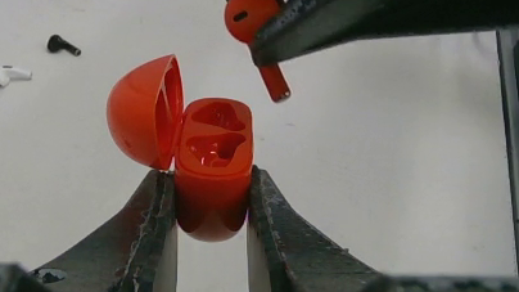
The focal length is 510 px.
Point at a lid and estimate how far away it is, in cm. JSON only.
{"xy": [145, 103], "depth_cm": 12.9}
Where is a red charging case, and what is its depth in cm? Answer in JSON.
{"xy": [208, 136], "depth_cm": 13.8}
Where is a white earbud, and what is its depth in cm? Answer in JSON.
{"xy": [3, 75], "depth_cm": 42.7}
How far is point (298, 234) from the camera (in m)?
0.10
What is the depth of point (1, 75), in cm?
42.6
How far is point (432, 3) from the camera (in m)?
0.13
